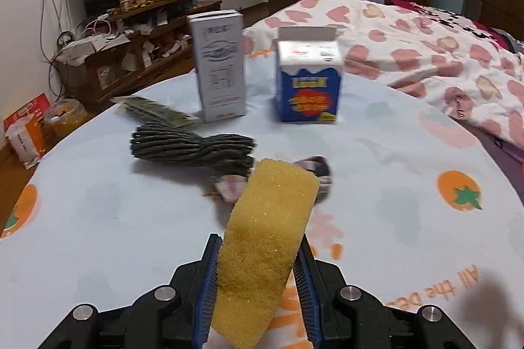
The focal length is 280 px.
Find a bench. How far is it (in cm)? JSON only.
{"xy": [99, 202], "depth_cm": 23.7}
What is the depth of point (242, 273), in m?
0.098
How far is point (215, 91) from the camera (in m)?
0.309
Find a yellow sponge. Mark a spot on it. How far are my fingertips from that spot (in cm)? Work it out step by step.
Where the fingertips would meet: pixel (255, 246), depth ≈ 13.1 cm
Yellow sponge: pixel (267, 252), depth ≈ 9.7 cm
Ahead = object depth - fingertip depth = 9.7 - 13.1 = -3.4 cm
Right of the fingertips ≈ 0.4 cm
Down from the fingertips ≈ -0.7 cm
Straight-line distance = sqrt(ahead^2 + right^2 + down^2) = sqrt((-3.4)^2 + 0.4^2 + (-0.7)^2) = 3.5 cm
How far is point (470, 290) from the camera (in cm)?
15.6
